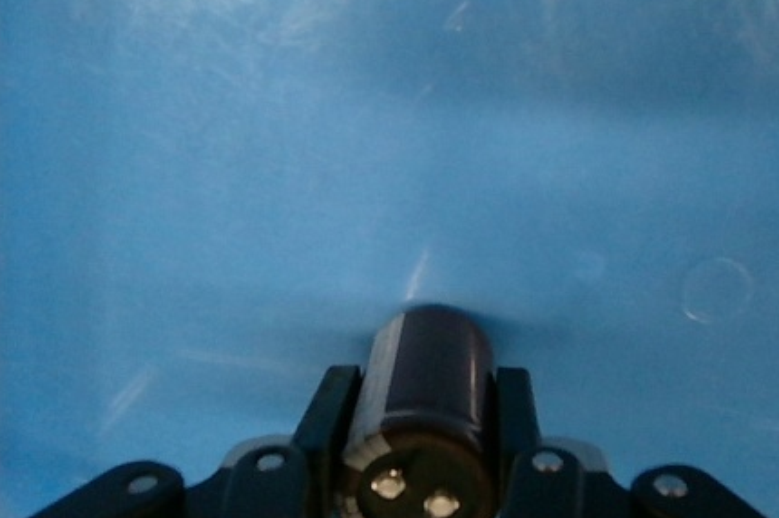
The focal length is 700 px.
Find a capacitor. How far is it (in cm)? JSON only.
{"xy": [417, 486], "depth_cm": 12.6}
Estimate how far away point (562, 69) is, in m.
0.149
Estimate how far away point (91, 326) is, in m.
0.171
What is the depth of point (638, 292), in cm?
16.2
